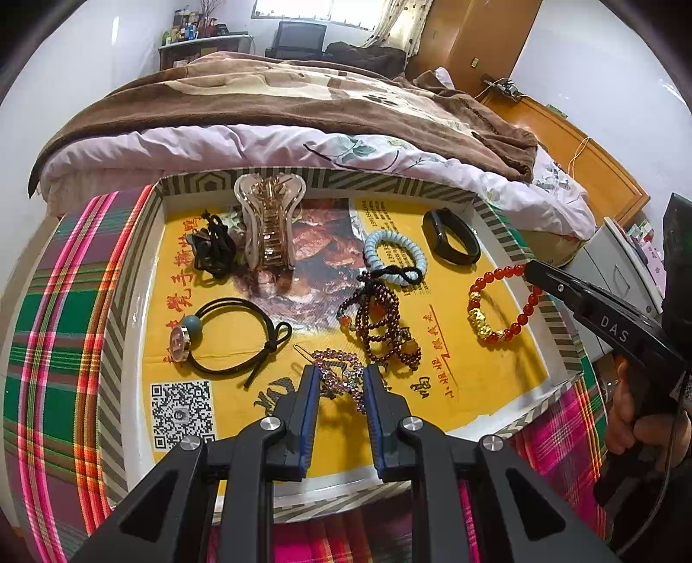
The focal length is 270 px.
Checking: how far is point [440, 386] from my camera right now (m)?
0.156m
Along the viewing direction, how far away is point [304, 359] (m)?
0.146m
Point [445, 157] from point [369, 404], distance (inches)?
26.4in
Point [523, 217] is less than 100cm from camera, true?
yes
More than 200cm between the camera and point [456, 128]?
no
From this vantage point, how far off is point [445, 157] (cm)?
56.5cm
